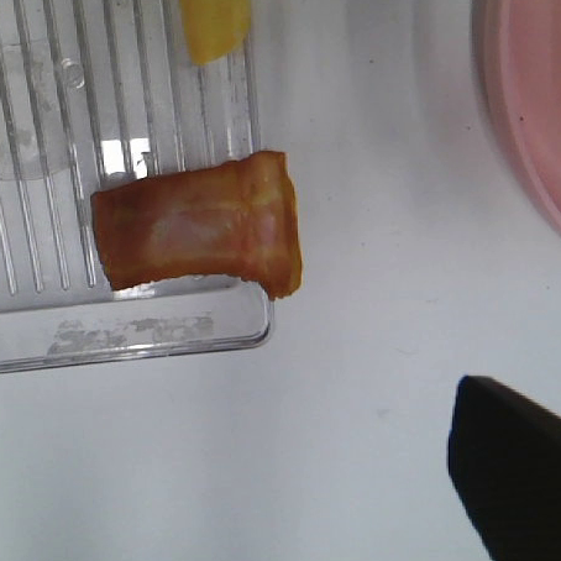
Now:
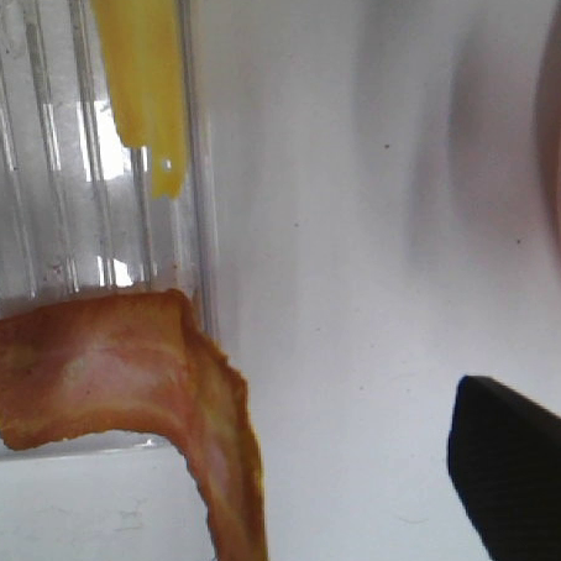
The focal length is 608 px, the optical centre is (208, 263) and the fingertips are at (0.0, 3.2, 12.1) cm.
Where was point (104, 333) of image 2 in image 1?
[180, 199]
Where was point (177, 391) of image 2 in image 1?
[232, 233]
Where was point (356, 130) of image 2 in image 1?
[350, 50]
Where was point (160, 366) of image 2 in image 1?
[219, 221]
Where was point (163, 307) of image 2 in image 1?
[222, 174]
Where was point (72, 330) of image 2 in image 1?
[158, 197]
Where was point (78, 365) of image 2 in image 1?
[162, 224]
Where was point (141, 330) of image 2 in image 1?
[206, 195]
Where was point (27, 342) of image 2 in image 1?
[128, 206]
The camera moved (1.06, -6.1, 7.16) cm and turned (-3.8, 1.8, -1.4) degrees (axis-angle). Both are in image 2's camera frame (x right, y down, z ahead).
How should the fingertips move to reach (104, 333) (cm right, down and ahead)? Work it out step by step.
Same point in image 1: (180, 199)
Lens distortion: small
Without the rotation = (180, 199) rotated by (3.8, -1.8, 1.4) degrees = (163, 157)
Disparity in y = 157 - 333 = -176 px
Pixels from centre = 157 - 263 = -106 px
Depth = (focal length × move down - pixels from centre × move ahead) / disparity = (608 × (-6.1) - (-106) × 7.16) / (-176) = (-3708.8 - (-758.96)) / (-176) = -2949.84 / (-176) = 16.8 cm
Right of the camera = (x - centre x) × depth / focal length = (104 - 208) × 16.8 / 608 = -2.9 cm
Down from the camera = (y - centre y) × depth / focal length = (333 - 263) × 16.8 / 608 = 1.9 cm
Offset = (right, down, depth) - fingertips = (-2.9, 1.9, 16.8) - (0.0, 3.2, 12.1) = (-2.9, -1.3, 4.7) cm
Between the fingers? no
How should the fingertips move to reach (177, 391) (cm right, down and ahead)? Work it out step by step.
Same point in image 1: (232, 233)
Lens distortion: small
Without the rotation = (232, 233) rotated by (3.8, -1.8, 1.4) degrees = (214, 193)
Disparity in y = 193 - 391 = -198 px
Pixels from centre = 193 - 263 = -70 px
Depth = (focal length × move down - pixels from centre × move ahead) / disparity = (608 × (-6.1) - (-70) × 7.16) / (-198) = (-3708.8 - (-501.2)) / (-198) = -3207.6 / (-198) = 16.2 cm
Right of the camera = (x - centre x) × depth / focal length = (177 - 208) × 16.2 / 608 = -0.8 cm
Down from the camera = (y - centre y) × depth / focal length = (391 - 263) × 16.2 / 608 = 3.4 cm
Offset = (right, down, depth) - fingertips = (-0.8, 3.4, 16.2) - (0.0, 3.2, 12.1) = (-0.8, 0.2, 4.1) cm
Between the fingers? no
